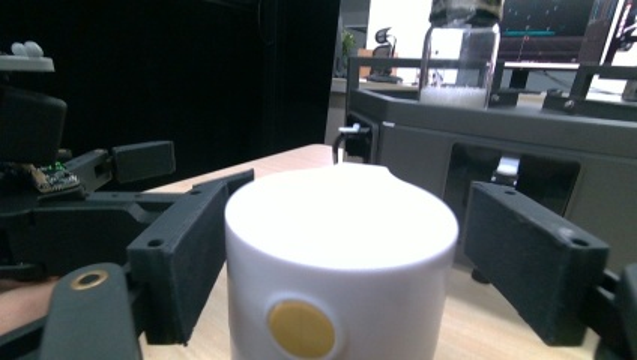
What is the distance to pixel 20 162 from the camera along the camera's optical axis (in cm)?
16.3

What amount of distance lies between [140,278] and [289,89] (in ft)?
5.480

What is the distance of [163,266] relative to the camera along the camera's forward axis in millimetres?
70

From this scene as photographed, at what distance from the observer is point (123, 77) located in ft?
3.627

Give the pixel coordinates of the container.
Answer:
[341,263]

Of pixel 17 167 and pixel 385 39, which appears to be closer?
pixel 17 167

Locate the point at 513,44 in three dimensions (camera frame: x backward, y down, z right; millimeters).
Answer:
(-1654, -693, 995)

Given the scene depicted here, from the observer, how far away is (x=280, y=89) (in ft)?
5.547

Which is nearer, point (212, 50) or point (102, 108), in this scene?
point (102, 108)

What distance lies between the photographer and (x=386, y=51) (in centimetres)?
294.5

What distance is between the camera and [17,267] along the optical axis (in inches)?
5.95

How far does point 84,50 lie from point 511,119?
3.885ft

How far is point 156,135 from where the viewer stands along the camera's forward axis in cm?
126.2

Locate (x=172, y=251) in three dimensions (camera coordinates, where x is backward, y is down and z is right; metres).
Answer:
(-0.071, 0.016, -0.032)

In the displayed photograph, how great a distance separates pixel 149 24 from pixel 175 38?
10.8 cm

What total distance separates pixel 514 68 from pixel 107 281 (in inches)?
79.78

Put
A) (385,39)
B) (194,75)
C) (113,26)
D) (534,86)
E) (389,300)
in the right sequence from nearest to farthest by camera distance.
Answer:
(389,300) → (113,26) → (194,75) → (534,86) → (385,39)

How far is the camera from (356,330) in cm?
8.4
